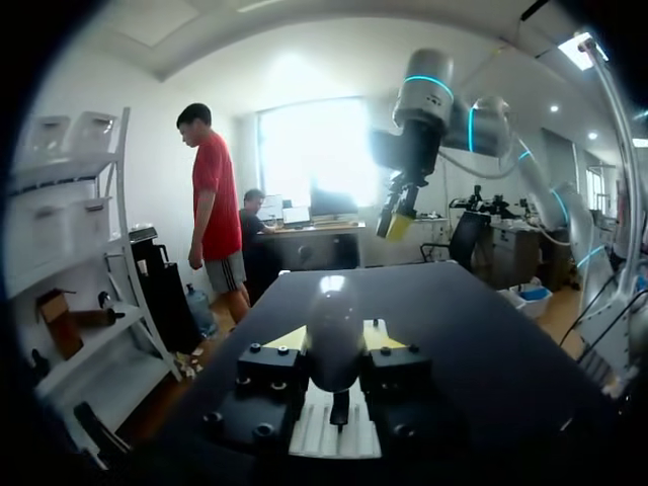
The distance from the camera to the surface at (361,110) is 254 centimeters.
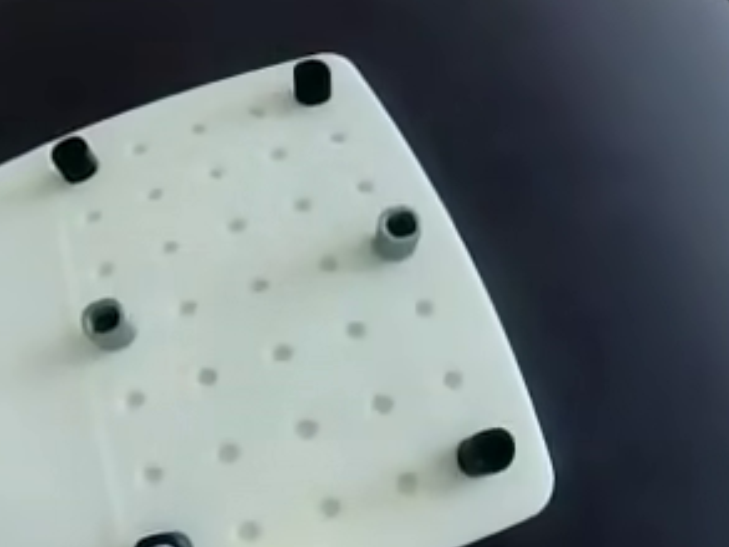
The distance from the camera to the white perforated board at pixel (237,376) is 13 centimeters.
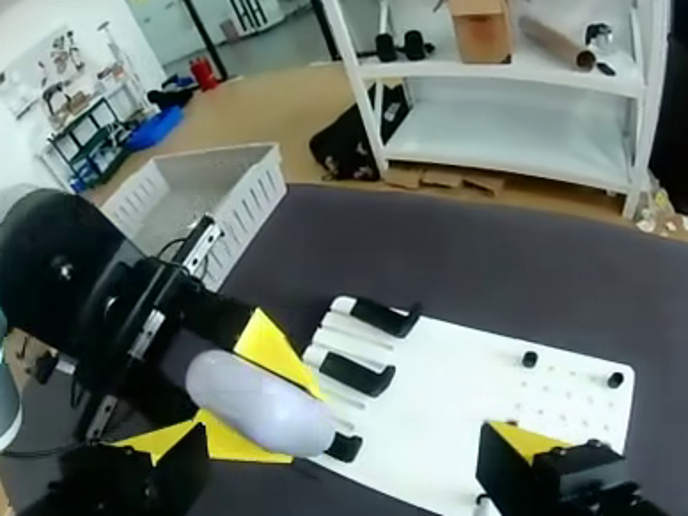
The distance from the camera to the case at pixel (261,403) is 11 centimeters.
